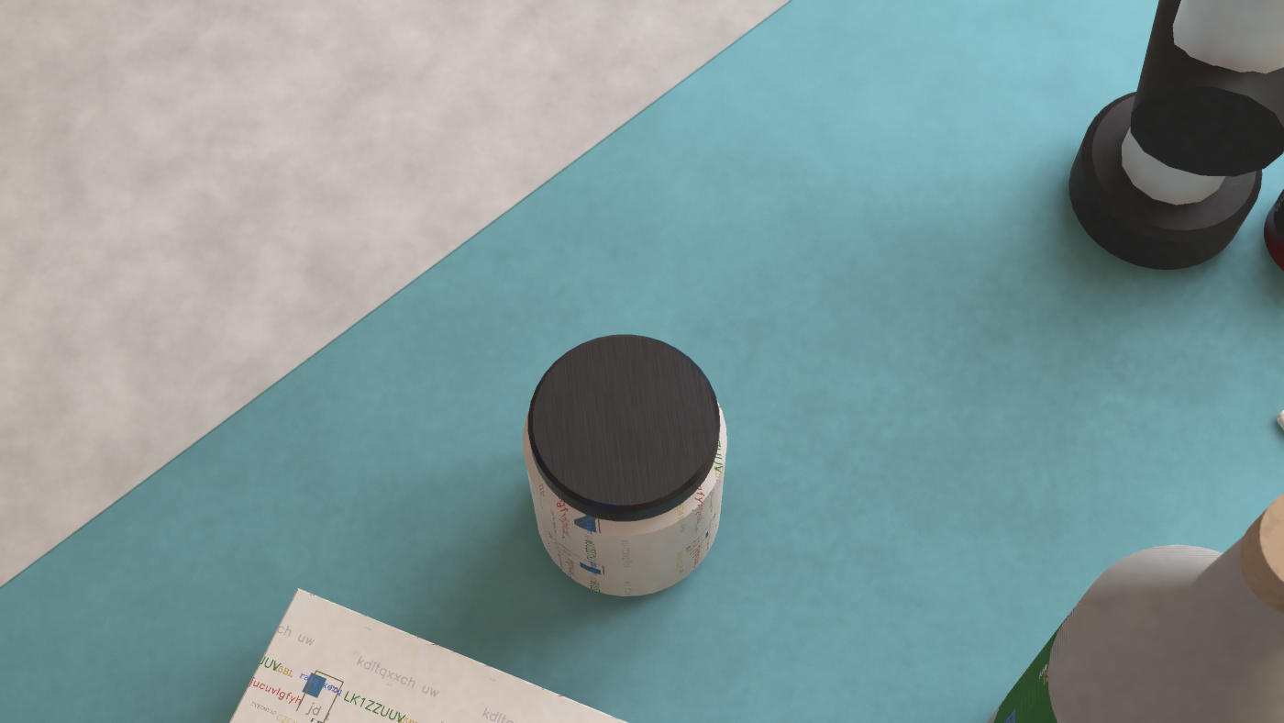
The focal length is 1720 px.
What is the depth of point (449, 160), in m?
1.72
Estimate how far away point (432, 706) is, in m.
0.67
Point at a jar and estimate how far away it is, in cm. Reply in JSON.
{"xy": [625, 463], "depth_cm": 65.6}
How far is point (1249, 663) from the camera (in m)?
0.48
